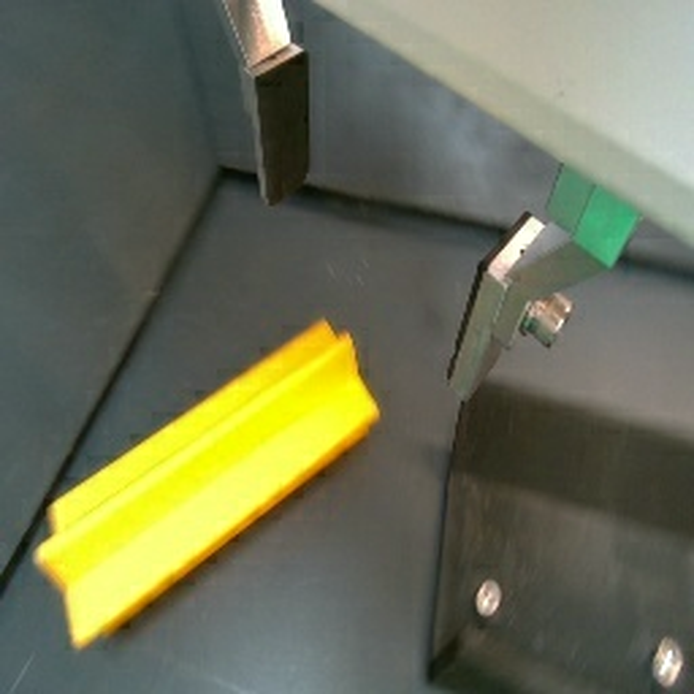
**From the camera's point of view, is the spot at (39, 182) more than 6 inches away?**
yes

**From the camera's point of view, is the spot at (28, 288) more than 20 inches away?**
no

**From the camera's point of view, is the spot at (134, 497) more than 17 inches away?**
no

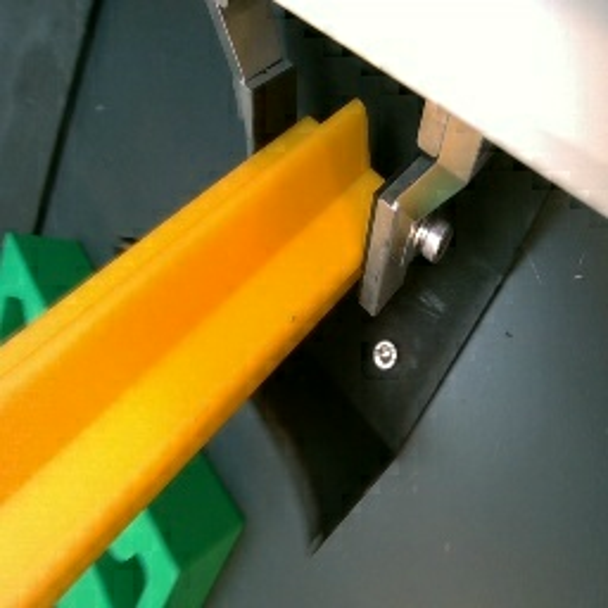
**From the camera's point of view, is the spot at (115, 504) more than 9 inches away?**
no

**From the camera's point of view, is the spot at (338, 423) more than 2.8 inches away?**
yes

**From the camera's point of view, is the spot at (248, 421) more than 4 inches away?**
yes

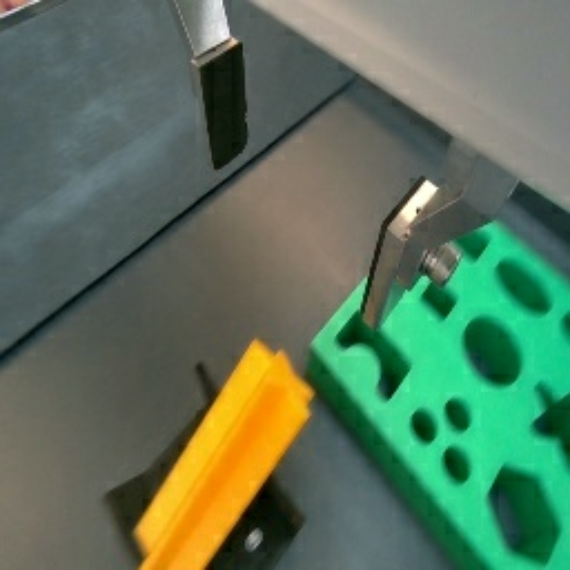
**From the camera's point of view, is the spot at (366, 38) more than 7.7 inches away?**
no

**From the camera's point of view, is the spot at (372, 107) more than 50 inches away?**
no

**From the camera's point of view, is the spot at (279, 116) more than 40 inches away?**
no

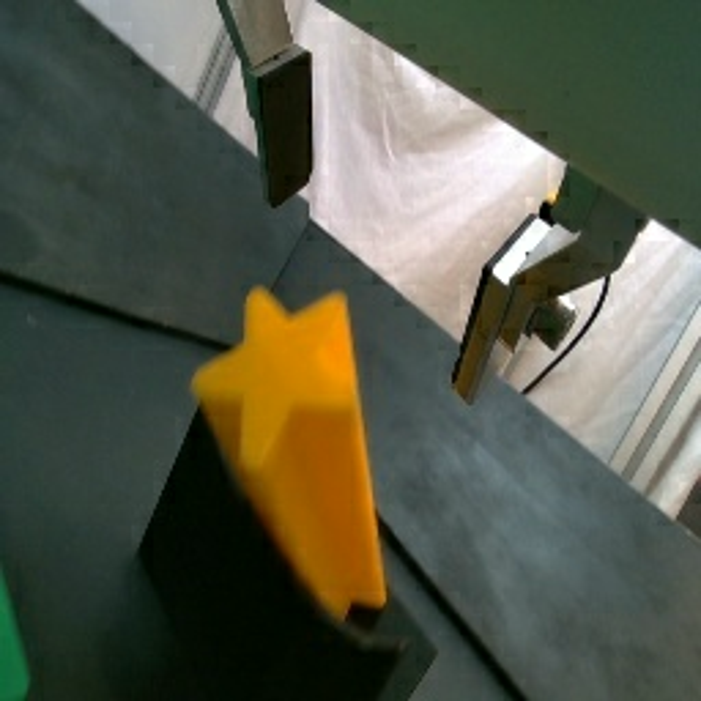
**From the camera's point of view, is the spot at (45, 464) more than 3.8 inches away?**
yes

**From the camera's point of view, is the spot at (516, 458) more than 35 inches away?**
no

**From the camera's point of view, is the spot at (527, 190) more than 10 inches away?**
yes

